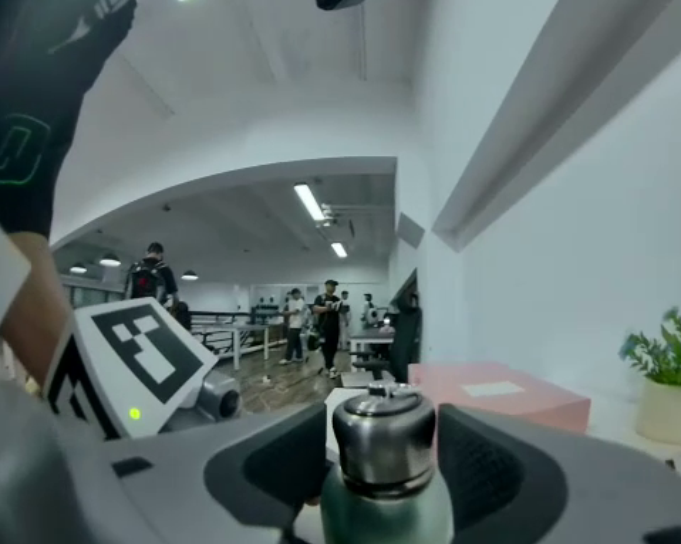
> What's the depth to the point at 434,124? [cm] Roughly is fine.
Roughly 106 centimetres
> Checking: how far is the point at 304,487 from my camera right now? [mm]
Roughly 71 millimetres
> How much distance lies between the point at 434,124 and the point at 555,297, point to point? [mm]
Roughly 1141 millimetres
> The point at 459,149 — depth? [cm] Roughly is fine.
Roughly 72 centimetres
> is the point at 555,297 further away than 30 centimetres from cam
Yes
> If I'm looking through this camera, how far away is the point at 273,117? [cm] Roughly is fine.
Roughly 185 centimetres
